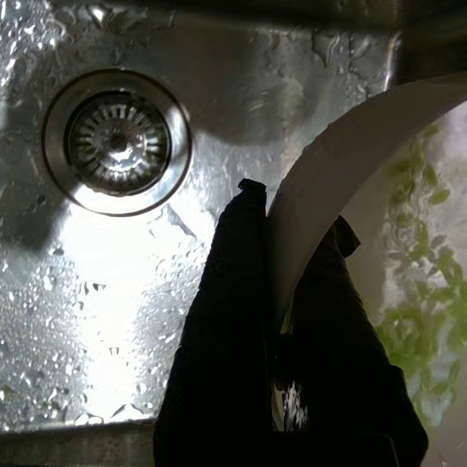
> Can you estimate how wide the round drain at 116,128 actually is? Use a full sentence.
The estimated width of the round drain at 116,128 is 12.0cm.
